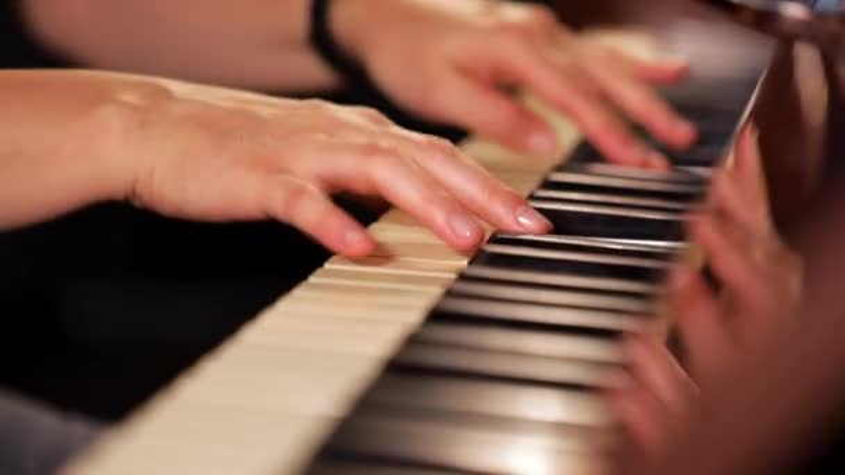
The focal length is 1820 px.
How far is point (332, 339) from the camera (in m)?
0.68
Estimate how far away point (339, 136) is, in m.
0.82
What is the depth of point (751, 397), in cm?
49.9
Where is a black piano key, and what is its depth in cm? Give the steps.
Position in the image: (489, 402)
Edges: (370, 390), (612, 415)
Size in the image = sqrt((612 - 370)**2 + (415 - 390)**2) = 243 px
True size ~ 8.5 cm
Depth = focal length * true size / size in the image = 1820 * 8.5 / 243 = 63.7 cm
